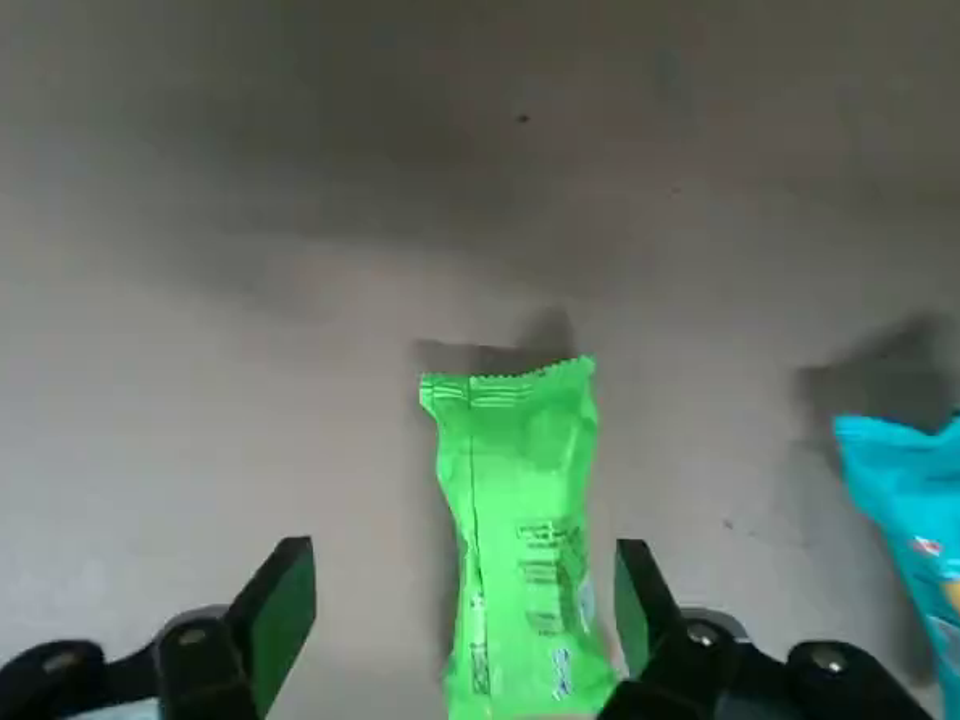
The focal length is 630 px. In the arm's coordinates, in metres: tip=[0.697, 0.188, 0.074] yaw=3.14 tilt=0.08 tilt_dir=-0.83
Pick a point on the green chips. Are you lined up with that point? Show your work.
Green chips: at (518, 541)
Going straight down, the gripper lands at: (478, 518)
Offset right in the image: about 0.012 m
Offset up in the image: about -0.007 m
Image right, in the arm's axes = (cos(yaw), sin(yaw)) = (cos(3.14), sin(3.14)) = (-1.000, 0.002)
Image up, in the arm's axes = (-sin(yaw), cos(yaw)) = (-0.002, -1.000)
Move = offset right * image right + offset up * image up = 0.012 * (-1.000, 0.002) + (-0.007) * (-0.002, -1.000) = (-0.012, 0.007) m
Target = tip + move = (0.697, 0.188) + (-0.012, 0.007) = (0.685, 0.195) m
Length of the move = sqrt((-0.012)^2 + 0.007^2) = 0.014 m
Lined up (within 0.02 m)? 0.014 < 0.02, so yes
